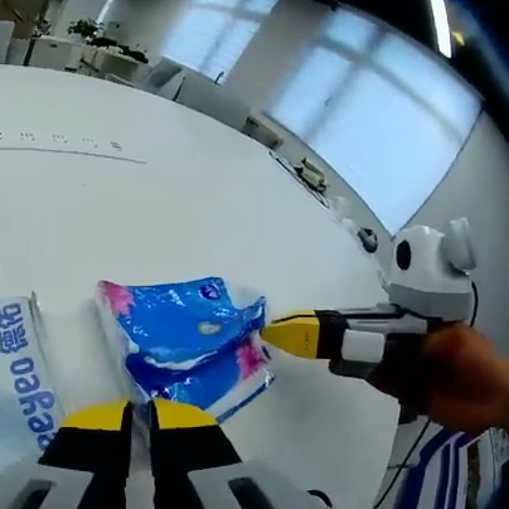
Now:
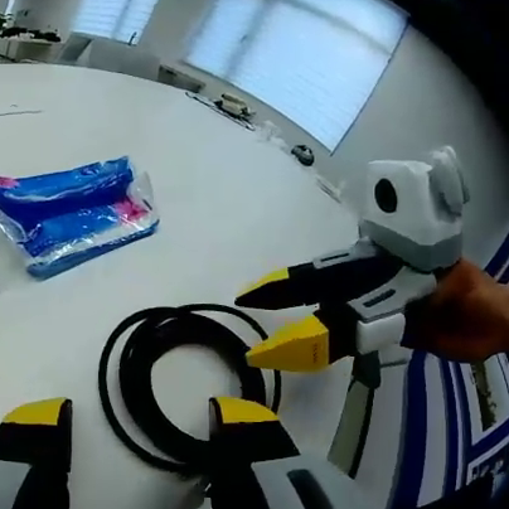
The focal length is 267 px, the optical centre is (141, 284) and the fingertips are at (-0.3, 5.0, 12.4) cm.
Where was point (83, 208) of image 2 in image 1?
[211, 361]
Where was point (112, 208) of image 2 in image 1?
[236, 358]
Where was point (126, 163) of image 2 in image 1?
[260, 304]
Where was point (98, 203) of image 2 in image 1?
[224, 352]
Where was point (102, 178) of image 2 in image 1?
[237, 325]
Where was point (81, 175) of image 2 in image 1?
[205, 299]
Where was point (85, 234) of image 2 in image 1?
[211, 401]
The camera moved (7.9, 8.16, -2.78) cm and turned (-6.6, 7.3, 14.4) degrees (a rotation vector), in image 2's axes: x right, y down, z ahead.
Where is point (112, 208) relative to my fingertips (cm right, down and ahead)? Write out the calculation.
In image 1: (236, 358)
Lens distortion: too large to triangulate
Depth ≈ 22.2 cm
Right of the camera ≈ -2.4 cm
Down from the camera ≈ -6.5 cm
Offset = (right, down, depth) - fingertips = (-2.4, -6.5, 22.2) - (-0.3, 5.0, 12.4) = (-2.1, -11.5, 9.8) cm
Between the fingers? no
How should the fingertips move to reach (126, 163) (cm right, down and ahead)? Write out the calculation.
In image 1: (260, 304)
Lens distortion: too large to triangulate
Depth ≈ 21.9 cm
Right of the camera ≈ -1.3 cm
Down from the camera ≈ -10.8 cm
Offset = (right, down, depth) - fingertips = (-1.3, -10.8, 21.9) - (-0.3, 5.0, 12.4) = (-1.0, -15.8, 9.5) cm
Between the fingers? no
